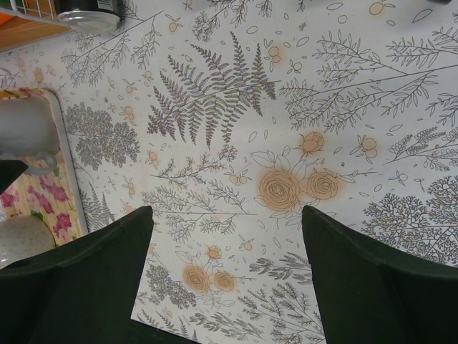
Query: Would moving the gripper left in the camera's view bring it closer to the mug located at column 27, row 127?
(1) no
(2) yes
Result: 2
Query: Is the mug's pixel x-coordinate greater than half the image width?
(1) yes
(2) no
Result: 2
